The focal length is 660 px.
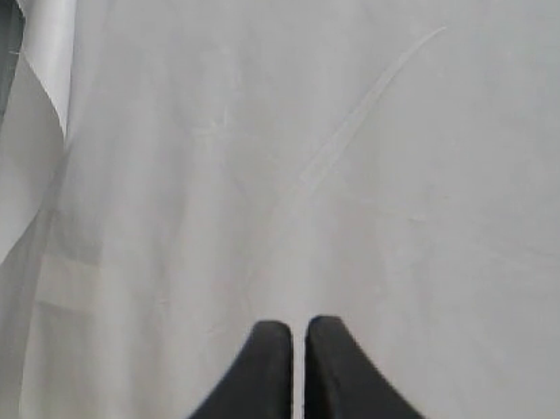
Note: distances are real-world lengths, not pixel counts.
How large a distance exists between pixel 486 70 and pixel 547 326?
0.303 m

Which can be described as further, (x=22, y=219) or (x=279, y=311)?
(x=22, y=219)

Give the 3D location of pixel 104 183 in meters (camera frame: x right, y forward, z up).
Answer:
(-0.256, 0.974, 0.039)

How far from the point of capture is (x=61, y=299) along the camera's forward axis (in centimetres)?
100.4

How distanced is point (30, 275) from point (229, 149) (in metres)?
0.388

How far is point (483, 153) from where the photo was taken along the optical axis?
0.789m

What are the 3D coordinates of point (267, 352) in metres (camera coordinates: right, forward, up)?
(-0.002, 0.100, -0.021)

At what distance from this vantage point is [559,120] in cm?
75.9

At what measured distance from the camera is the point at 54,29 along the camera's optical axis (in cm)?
95.4

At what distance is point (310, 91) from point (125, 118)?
28.1cm

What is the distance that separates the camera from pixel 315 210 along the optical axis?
2.828 feet

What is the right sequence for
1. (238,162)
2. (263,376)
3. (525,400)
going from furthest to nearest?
(238,162) → (525,400) → (263,376)

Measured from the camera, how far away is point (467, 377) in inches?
31.32

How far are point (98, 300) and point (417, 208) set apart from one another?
484 millimetres

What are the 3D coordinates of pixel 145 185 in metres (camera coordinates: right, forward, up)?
(-0.192, 0.951, 0.034)

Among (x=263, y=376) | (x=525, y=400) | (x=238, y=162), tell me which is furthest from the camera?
(x=238, y=162)

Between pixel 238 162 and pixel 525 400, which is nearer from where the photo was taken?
pixel 525 400

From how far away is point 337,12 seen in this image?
85.3cm

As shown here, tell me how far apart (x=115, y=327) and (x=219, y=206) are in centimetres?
24.4

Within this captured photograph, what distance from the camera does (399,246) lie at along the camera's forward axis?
0.825m

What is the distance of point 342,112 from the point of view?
0.851 metres

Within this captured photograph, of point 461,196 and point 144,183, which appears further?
point 144,183

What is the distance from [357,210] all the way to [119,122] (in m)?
0.375
